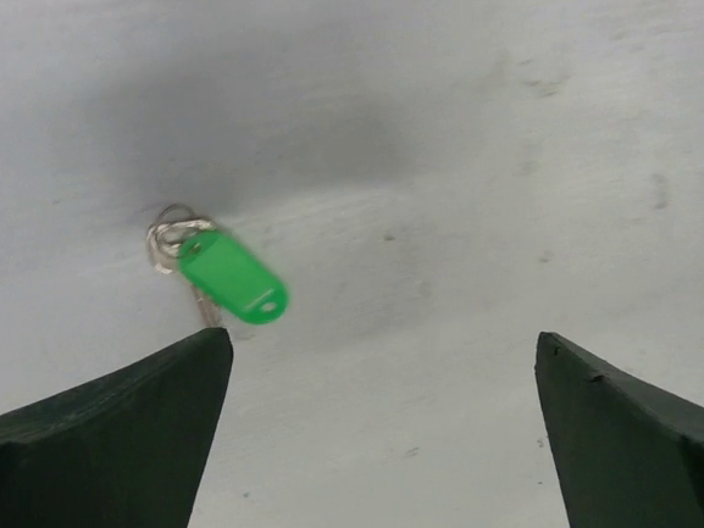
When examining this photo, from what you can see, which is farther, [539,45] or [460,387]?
[460,387]

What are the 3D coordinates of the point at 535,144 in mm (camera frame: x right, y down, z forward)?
(76, -49, 213)

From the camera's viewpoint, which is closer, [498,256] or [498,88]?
[498,88]

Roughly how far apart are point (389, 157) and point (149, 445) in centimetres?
13.4

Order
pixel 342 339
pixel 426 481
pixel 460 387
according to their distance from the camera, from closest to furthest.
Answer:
1. pixel 342 339
2. pixel 460 387
3. pixel 426 481

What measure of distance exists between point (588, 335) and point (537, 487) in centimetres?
12.1

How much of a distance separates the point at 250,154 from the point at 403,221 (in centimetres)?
6.5

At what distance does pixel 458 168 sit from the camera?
211 millimetres

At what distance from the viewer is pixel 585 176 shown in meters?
0.226

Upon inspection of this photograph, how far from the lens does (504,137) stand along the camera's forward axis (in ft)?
0.684

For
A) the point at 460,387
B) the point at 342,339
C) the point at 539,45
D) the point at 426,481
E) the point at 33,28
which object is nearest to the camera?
the point at 33,28

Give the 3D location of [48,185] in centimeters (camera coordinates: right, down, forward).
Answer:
(-9.8, -2.5, 18.0)

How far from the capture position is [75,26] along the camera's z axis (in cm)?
16.1

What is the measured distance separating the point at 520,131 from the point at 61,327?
0.628 feet

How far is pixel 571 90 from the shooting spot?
0.206 m

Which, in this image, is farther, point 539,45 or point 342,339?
point 342,339

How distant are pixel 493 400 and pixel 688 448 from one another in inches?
8.73

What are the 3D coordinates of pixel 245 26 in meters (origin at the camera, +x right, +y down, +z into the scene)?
(-0.033, -0.074, 0.171)

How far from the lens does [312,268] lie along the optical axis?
21.7 centimetres

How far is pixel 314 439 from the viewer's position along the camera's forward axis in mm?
262

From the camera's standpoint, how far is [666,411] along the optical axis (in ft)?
0.273

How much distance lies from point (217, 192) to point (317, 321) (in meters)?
0.070

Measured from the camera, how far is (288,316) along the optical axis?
0.736 feet
